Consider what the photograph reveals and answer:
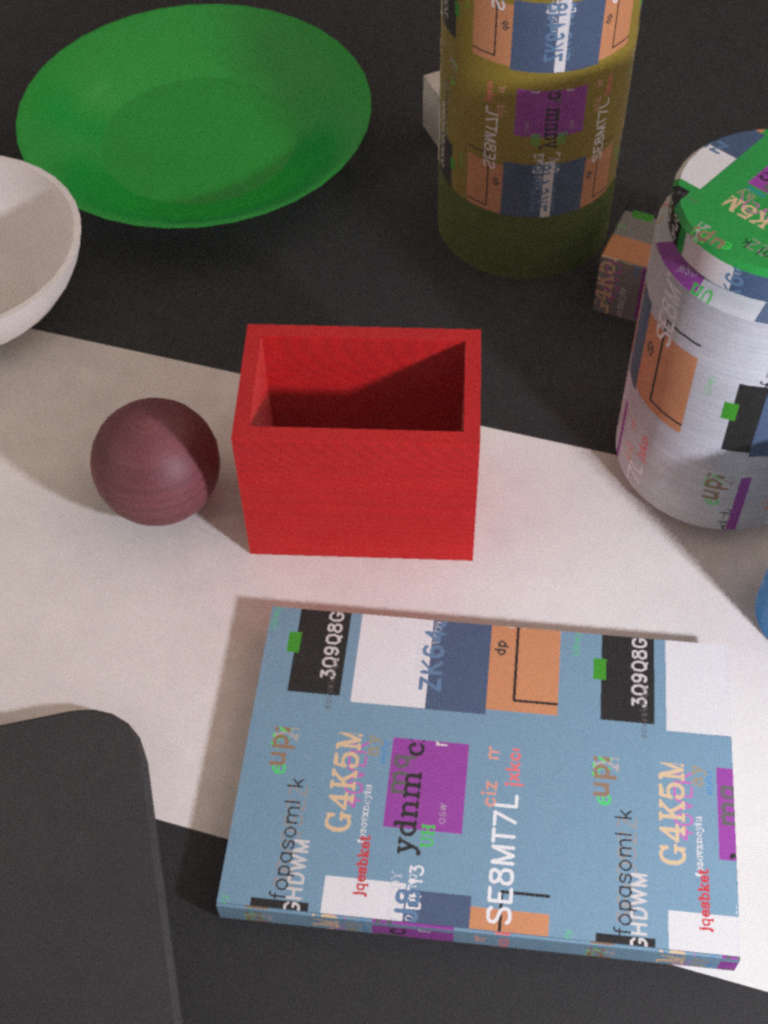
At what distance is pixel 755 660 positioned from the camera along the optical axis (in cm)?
55.1

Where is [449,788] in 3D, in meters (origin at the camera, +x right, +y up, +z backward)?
(0.024, -0.102, -0.507)

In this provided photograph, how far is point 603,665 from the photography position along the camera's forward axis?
53.7 cm

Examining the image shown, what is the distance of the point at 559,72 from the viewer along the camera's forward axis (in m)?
0.586

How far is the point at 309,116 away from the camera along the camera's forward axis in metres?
0.750

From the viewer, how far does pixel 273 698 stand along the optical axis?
0.531 m

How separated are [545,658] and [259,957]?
0.514ft

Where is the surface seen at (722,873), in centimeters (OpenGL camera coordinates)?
(12.0, -12.8, -48.6)

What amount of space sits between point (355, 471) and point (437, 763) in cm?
11.7

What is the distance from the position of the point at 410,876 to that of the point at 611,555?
170 millimetres

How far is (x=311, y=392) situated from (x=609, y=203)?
0.654 feet

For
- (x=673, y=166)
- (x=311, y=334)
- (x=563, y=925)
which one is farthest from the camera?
(x=673, y=166)

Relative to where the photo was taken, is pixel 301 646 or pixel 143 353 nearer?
pixel 301 646

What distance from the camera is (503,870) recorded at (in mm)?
488

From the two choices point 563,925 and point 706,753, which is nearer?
point 563,925

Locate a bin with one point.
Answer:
[359,468]

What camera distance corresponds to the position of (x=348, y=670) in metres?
0.538

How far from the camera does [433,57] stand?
0.791 meters

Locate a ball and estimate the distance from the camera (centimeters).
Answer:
(155, 461), 55.5 centimeters
